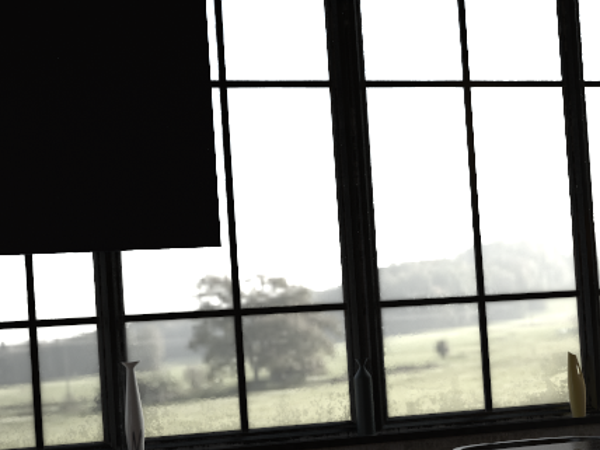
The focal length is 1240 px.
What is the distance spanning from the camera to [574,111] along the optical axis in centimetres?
611

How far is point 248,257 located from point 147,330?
563 millimetres

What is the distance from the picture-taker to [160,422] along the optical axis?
17.9 feet

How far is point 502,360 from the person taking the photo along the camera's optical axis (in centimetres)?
590

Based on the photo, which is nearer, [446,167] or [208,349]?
[208,349]

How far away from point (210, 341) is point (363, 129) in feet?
4.00

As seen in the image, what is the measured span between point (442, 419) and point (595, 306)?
963mm

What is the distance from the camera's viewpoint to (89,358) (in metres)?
5.42

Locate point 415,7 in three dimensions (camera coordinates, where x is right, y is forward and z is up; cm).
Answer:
(55, 599, 103)

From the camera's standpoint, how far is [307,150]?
18.9 ft

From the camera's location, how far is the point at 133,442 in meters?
5.30

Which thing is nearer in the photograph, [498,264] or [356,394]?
[356,394]

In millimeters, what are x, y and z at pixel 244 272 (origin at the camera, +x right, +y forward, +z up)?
(-249, 5635, -217)

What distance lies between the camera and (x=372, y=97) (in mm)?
5882

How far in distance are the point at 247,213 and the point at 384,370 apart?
38.1 inches

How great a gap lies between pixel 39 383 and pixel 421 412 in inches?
68.7

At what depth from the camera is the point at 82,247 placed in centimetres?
539

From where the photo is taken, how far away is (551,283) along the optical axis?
19.7 ft

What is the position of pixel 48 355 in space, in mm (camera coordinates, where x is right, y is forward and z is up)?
(-1082, 5379, -563)

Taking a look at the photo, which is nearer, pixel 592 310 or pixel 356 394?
pixel 356 394

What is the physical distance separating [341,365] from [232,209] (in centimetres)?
87
